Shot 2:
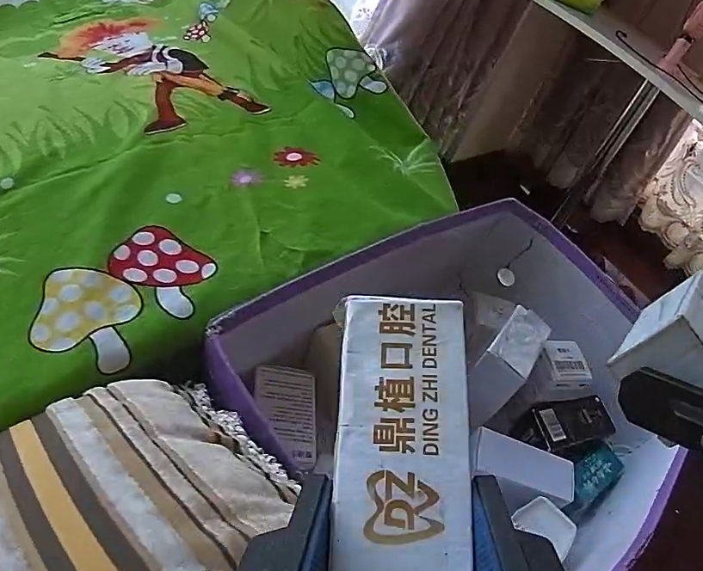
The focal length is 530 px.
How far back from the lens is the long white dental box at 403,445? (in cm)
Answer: About 11.3 centimetres
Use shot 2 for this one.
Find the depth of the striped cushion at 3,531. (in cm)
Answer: About 12.5 centimetres
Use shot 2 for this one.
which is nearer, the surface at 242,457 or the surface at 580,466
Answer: The surface at 242,457
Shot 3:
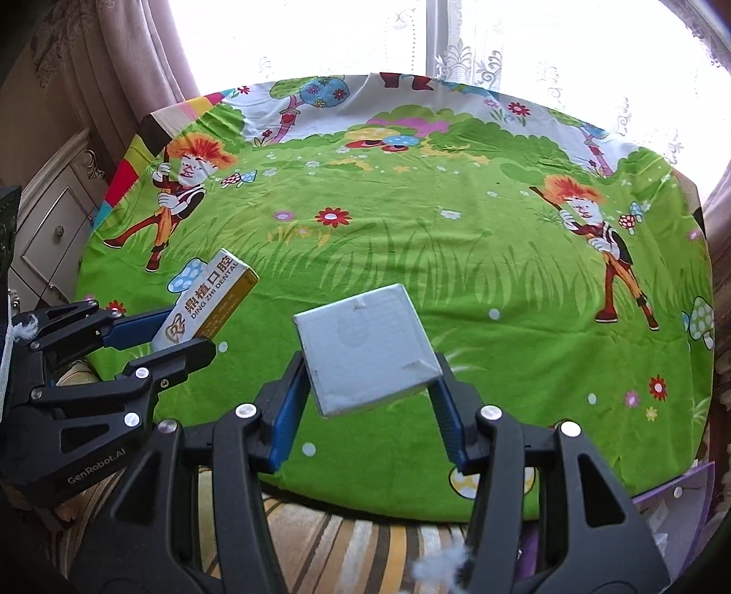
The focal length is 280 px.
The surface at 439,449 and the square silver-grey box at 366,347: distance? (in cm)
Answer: About 12.4 centimetres
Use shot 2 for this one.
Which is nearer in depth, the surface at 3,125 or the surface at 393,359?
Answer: The surface at 393,359
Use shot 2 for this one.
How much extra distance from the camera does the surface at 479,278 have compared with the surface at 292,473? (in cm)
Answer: About 27.5 centimetres
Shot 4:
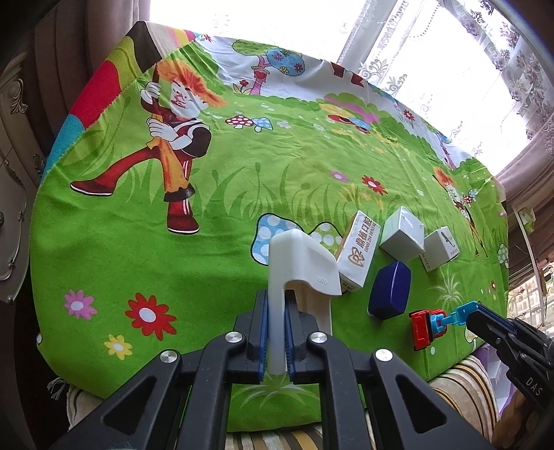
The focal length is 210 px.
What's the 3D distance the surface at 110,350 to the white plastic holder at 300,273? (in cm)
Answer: About 12.3 centimetres
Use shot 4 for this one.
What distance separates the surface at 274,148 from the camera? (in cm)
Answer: About 24.2 centimetres
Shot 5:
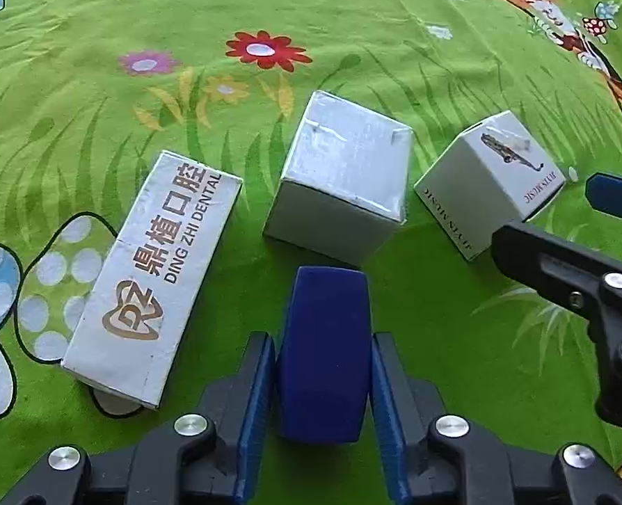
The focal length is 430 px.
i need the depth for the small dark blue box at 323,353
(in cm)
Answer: About 11.1 centimetres
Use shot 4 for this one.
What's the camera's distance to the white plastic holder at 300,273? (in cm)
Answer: About 10.8 centimetres
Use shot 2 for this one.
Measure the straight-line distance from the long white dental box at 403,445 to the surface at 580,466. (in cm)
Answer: About 33.6 centimetres
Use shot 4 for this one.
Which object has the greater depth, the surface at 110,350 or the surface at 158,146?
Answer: The surface at 158,146
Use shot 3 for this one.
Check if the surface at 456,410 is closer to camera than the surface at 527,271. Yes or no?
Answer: Yes
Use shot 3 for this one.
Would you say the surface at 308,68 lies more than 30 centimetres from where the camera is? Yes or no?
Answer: Yes
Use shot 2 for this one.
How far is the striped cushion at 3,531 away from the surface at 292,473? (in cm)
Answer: About 13.1 centimetres
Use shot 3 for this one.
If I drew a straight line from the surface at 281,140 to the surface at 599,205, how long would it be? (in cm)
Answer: About 53.4 centimetres
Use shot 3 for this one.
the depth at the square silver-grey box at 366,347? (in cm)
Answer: About 9.6 centimetres
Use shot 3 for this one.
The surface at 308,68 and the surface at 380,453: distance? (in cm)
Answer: About 72.3 centimetres
